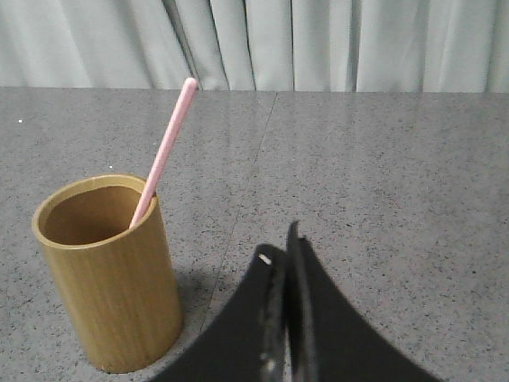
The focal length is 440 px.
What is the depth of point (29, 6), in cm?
77.9
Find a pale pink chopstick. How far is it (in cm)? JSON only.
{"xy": [163, 153], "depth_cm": 30.2}
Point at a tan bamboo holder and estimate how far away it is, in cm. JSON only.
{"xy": [110, 287], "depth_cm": 29.4}
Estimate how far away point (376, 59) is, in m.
0.743
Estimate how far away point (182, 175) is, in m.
0.575
